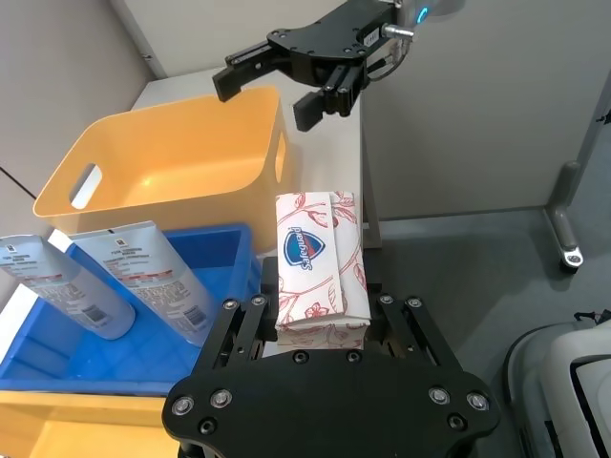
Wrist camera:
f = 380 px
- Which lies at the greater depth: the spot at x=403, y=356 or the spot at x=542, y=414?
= spot at x=542, y=414
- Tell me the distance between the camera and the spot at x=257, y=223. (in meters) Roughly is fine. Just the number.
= 0.48
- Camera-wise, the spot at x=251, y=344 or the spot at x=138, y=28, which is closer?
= spot at x=251, y=344
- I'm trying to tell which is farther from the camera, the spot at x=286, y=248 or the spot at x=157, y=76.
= spot at x=157, y=76
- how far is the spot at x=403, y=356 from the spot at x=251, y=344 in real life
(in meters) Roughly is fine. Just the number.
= 0.05
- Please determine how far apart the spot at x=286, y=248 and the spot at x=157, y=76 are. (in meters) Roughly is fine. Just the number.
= 1.02
